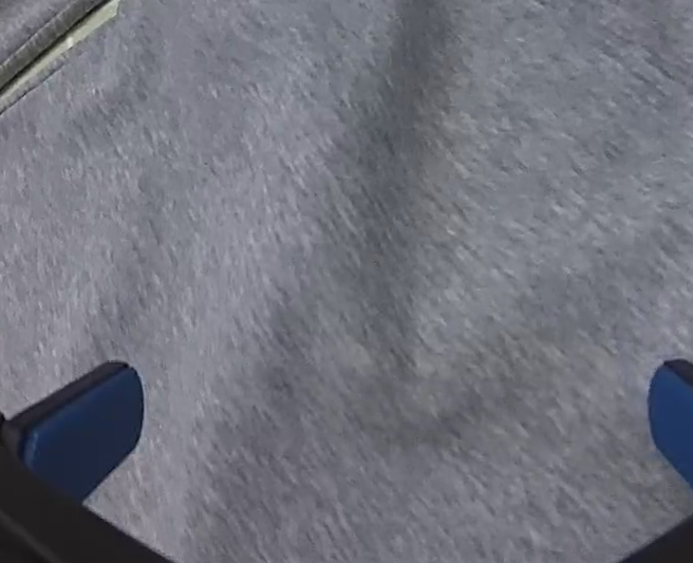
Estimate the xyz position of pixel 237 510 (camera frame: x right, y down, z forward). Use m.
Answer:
(-0.025, 0.053, 0.175)

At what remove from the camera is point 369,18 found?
0.198 m

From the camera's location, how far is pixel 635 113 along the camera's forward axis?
175 mm

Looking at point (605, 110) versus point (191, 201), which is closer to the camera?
point (605, 110)

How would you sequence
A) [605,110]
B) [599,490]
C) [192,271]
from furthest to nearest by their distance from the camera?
[192,271] → [605,110] → [599,490]

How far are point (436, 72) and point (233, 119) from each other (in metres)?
0.057

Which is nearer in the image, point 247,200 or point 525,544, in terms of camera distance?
point 525,544

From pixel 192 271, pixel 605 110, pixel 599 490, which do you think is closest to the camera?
pixel 599 490

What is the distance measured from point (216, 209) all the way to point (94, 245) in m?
0.043

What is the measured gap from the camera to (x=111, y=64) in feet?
0.804

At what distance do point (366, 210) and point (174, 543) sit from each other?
0.092 meters

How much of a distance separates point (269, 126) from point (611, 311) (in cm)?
9.7

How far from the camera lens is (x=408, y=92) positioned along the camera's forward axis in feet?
0.639

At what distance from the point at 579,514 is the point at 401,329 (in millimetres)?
58

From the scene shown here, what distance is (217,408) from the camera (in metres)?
0.180

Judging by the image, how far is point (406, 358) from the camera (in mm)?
175

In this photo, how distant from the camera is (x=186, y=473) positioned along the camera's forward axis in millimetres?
179

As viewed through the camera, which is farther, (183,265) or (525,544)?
(183,265)

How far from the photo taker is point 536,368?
0.165m

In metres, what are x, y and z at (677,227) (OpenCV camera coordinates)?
(0.072, -0.010, 0.160)

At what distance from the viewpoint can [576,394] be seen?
159 mm

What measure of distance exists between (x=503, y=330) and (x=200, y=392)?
73 millimetres

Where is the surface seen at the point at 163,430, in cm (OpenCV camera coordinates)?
(-4.7, 3.9, 19.4)
